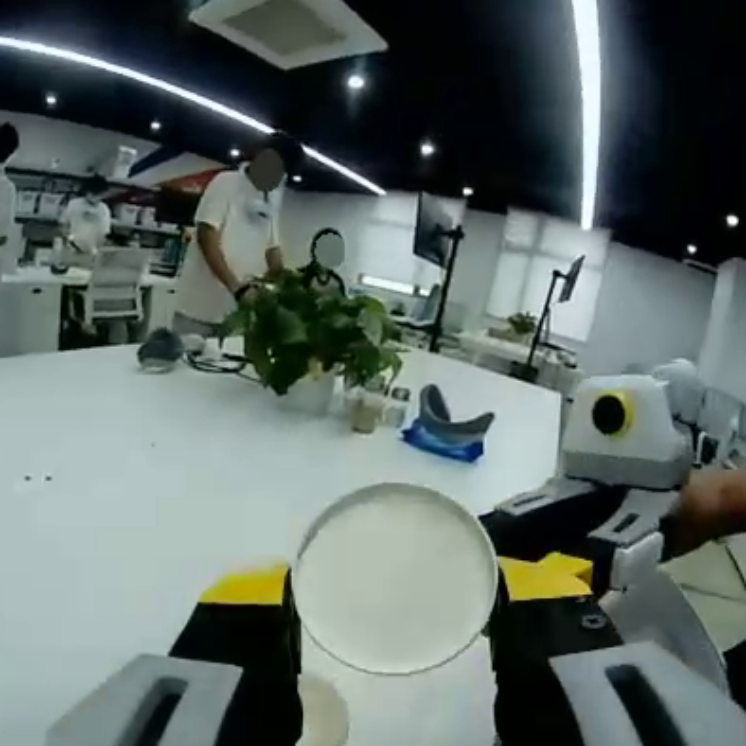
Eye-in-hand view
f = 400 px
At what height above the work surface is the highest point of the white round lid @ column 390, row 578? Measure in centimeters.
27.3
